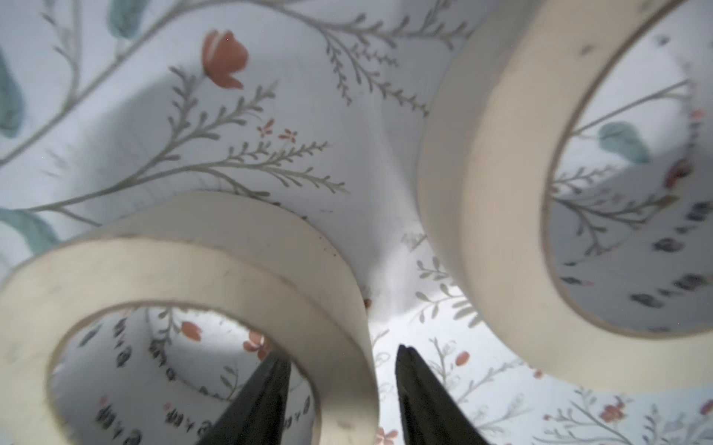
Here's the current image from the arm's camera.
[request] Sideways move to line up with the roll at (x=181, y=251), please.
[reply] Left 4.0 centimetres
[request] To point my fingers straight at the roll at (x=181, y=251), up or down in my image?
[reply] Up
